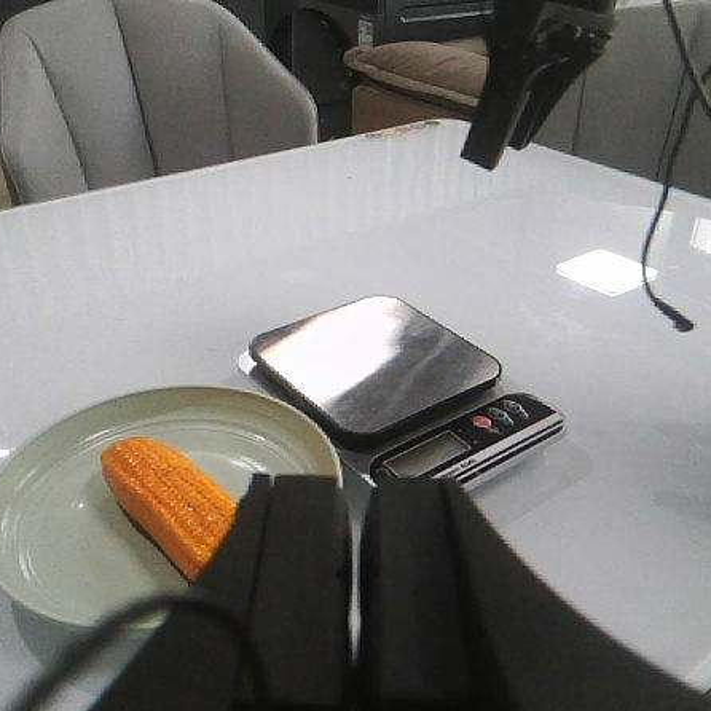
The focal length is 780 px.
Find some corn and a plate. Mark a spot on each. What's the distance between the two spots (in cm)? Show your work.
Corn: pixel (174, 501), depth: about 41.0 cm
Plate: pixel (58, 541), depth: about 43.0 cm
Gap in the image plane: about 7.2 cm
Depth gap = 43.0 - 41.0 = 2.0 cm
Straight-line distance = sqrt(gap in the image plane^2 + depth gap^2) = sqrt(7.2^2 + 2.0^2) = 7.5 cm
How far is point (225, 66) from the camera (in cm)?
124.0
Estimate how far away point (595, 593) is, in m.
0.421
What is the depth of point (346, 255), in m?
0.776
